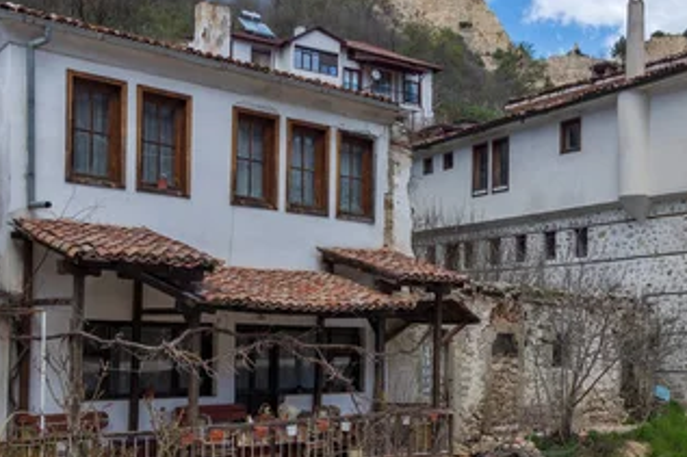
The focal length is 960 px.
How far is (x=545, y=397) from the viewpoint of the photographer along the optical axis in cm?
2031

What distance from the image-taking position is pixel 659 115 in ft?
76.6

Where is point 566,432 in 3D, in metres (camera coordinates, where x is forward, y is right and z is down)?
(19.14, 4.47, 4.06)

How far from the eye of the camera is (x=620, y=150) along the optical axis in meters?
23.9

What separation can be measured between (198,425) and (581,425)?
34.8 ft

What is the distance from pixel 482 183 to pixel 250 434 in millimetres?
16494

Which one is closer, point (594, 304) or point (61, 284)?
point (61, 284)

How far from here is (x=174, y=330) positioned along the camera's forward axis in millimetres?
14814

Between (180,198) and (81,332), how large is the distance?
3324 millimetres

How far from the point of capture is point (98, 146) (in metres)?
14.4

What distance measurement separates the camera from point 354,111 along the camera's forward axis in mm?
17394

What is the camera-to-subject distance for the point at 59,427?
13144 millimetres

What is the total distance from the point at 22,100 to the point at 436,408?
8.16 metres

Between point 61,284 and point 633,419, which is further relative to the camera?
point 633,419

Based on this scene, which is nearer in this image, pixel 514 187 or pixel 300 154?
pixel 300 154

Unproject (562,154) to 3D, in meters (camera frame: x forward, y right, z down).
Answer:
(26.03, 6.04, -2.03)

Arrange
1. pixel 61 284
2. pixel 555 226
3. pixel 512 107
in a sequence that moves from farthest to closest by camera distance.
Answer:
pixel 512 107 > pixel 555 226 > pixel 61 284

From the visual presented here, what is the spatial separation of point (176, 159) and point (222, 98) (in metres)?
1.28

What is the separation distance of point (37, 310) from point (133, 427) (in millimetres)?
2268

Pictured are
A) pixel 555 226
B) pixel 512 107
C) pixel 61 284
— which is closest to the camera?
pixel 61 284

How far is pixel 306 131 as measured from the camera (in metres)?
16.9

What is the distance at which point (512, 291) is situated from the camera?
19744mm

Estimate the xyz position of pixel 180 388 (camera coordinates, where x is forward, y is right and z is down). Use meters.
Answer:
(14.83, -2.42, 2.39)
